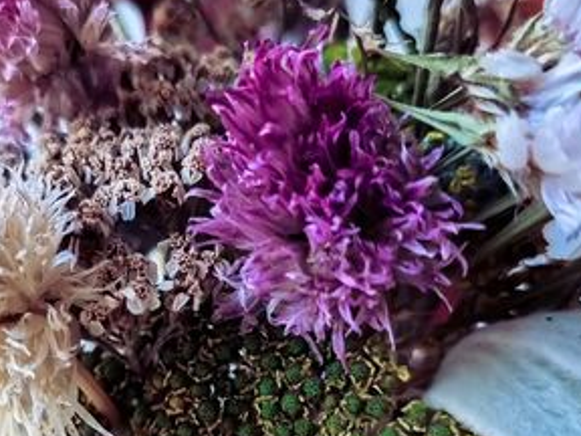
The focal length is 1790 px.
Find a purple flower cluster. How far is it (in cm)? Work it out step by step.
Position in the image: (321, 200)
Edge pixels: (253, 55), (390, 334)
Span in pixels = sqrt((390 - 253)**2 + (334 - 55)**2) = 311 px
Actual span ~ 3.7 cm
Depth = focal length * actual span / span in pixels = 1790 * 3.7 / 311 = 21.3 cm
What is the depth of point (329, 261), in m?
0.212
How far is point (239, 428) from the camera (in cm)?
24.7
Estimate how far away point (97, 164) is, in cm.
23.0
